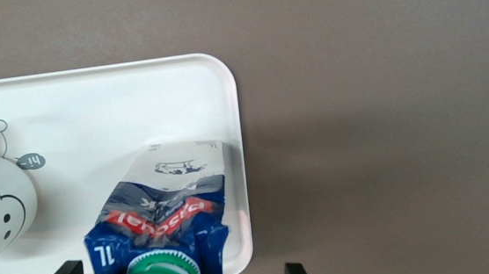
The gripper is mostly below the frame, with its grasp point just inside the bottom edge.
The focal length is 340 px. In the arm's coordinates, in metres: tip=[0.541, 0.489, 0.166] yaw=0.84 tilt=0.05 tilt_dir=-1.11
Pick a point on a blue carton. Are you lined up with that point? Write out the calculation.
Blue carton: at (156, 230)
Spot straight below the gripper: (187, 271)
Offset right in the image ≈ -0.013 m
Offset up in the image ≈ 0.025 m
Image right, in the arm's axes = (cos(yaw), sin(yaw)) = (cos(0.84), sin(0.84)) = (0.667, 0.745)
Image up, in the arm's axes = (-sin(yaw), cos(yaw)) = (-0.745, 0.667)
Move = offset right × image right + offset up × image up = -0.013 × (0.667, 0.745) + 0.025 × (-0.745, 0.667) = (-0.027, 0.007) m
New position = tip + move = (0.541, 0.489) + (-0.027, 0.007) = (0.514, 0.496) m
Length of the move = √((-0.027)² + 0.007²) = 0.028 m
Lined up (within 0.02 m)? 0.028 ≥ 0.02, so no
